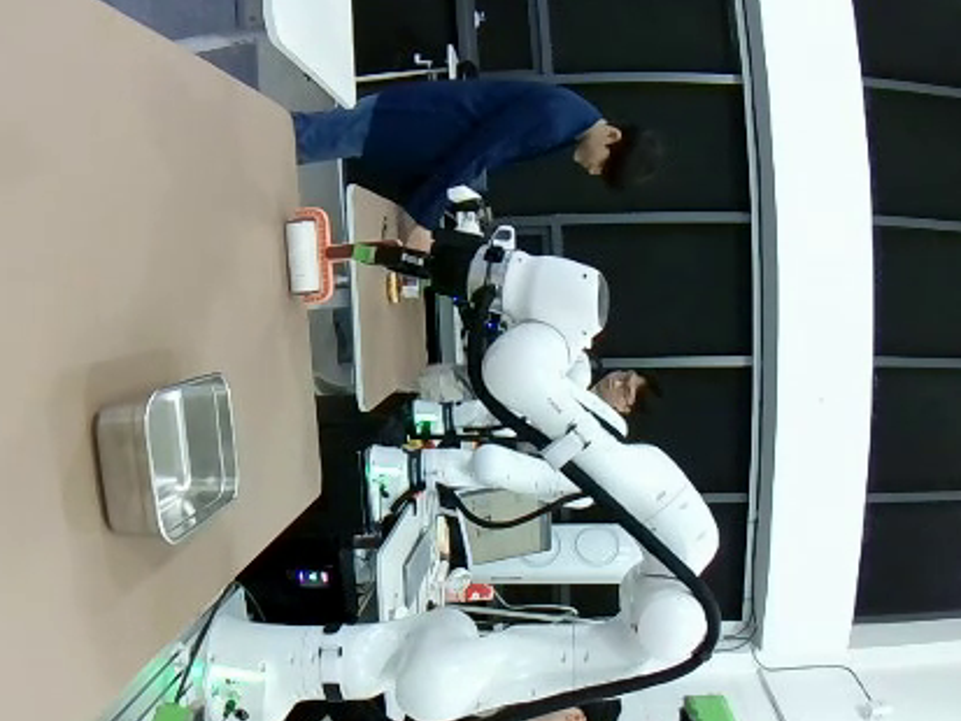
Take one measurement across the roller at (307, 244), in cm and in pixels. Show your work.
Real size ~ 13.8 cm
Endpoints: (306, 208), (311, 303)
Size in the image = sqrt((311 - 306)**2 + (303 - 208)**2) = 95 px
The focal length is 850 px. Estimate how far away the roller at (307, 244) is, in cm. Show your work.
Distance from the camera = focal length * real size / size in the image = 850 * 13.8 / 95 = 123.5 cm
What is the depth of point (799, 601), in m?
4.289
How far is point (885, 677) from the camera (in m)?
3.928
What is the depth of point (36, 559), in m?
0.558
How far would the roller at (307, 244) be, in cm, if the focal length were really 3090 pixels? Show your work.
Distance from the camera = focal length * real size / size in the image = 3090 * 13.8 / 95 = 448.9 cm
